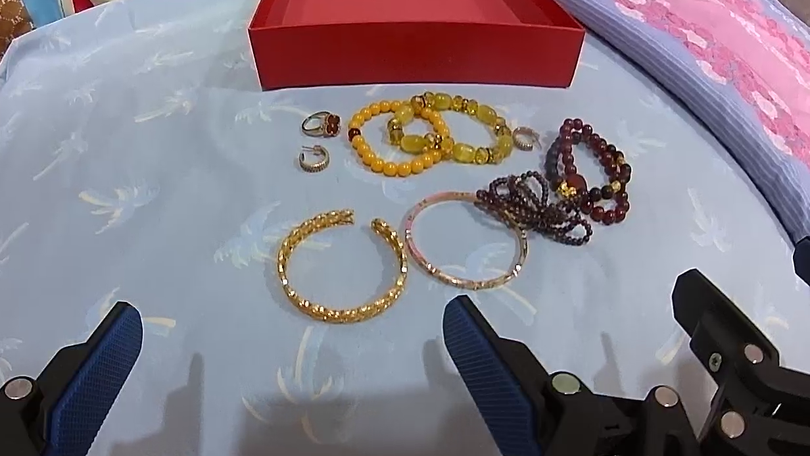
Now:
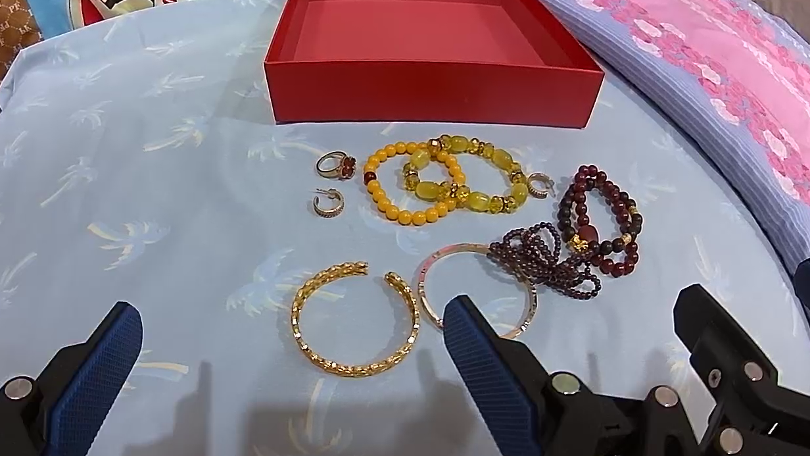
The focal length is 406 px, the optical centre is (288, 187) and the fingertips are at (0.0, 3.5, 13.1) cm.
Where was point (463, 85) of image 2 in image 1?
[446, 44]
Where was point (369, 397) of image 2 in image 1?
[360, 342]
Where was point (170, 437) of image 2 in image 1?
[160, 403]
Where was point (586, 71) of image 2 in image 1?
[567, 29]
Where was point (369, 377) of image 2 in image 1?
[359, 322]
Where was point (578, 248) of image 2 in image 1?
[567, 195]
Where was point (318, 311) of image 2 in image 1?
[305, 260]
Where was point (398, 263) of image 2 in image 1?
[385, 210]
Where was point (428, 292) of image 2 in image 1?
[416, 238]
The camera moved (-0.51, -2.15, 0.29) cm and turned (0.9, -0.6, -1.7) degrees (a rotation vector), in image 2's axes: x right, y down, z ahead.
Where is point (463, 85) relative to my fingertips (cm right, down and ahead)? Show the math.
Match in image 1: (446, 44)
Lens distortion: too large to triangulate
Estimated depth ≈ 24.3 cm
Right of the camera ≈ 11.5 cm
Down from the camera ≈ -6.7 cm
From the fingertips = (right, down, depth) - fingertips = (11.5, -6.7, 24.3) - (0.0, 3.5, 13.1) = (11.5, -10.2, 11.2) cm
Between the fingers? no
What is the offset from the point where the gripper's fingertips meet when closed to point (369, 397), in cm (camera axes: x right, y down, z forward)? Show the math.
Match in image 1: (360, 342)
Lens distortion: too large to triangulate
Estimated depth ≈ 15.5 cm
Right of the camera ≈ 3.5 cm
Down from the camera ≈ 9.0 cm
From the fingertips = (right, down, depth) - fingertips = (3.5, 9.0, 15.5) - (0.0, 3.5, 13.1) = (3.5, 5.5, 2.4) cm
Between the fingers? no
